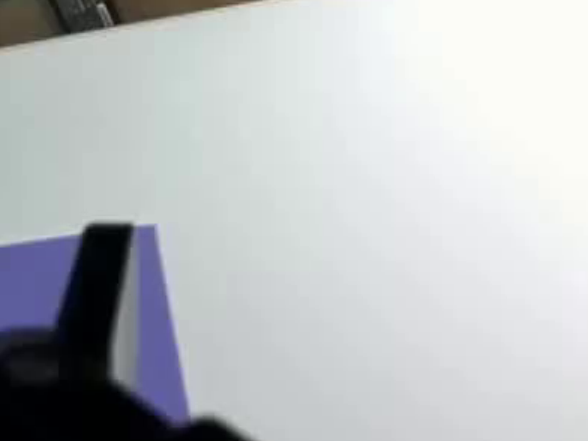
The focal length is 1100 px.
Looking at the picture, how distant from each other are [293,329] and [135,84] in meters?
0.169

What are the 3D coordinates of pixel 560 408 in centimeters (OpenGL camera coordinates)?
(15.7, -11.1, -67.6)

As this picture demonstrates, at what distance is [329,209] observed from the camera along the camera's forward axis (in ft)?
2.062

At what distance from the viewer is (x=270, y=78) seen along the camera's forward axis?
60.6cm

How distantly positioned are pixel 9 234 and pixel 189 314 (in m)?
0.112

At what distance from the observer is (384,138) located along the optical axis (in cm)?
62.1

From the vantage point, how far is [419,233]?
63.8 cm

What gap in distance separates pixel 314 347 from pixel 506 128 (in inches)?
6.59

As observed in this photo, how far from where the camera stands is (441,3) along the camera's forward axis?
606 mm

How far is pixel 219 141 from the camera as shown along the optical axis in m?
0.611

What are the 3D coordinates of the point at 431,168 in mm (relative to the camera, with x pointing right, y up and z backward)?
(77, 30, -629)

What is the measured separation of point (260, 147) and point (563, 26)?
0.182 metres

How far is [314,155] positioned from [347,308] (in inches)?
3.66

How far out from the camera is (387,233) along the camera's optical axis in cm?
63.6

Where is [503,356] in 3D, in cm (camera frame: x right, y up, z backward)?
(12.2, -7.9, -66.3)

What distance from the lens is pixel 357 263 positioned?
2.095 feet

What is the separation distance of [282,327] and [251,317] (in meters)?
0.020

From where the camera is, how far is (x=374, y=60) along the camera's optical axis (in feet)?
1.999
